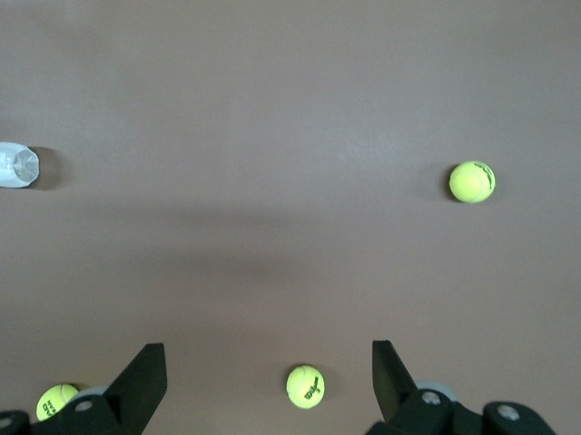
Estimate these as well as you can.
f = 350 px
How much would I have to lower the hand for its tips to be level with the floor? around 461 mm
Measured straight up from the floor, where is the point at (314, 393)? around 52 mm
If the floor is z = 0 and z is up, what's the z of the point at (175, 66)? around 0 mm
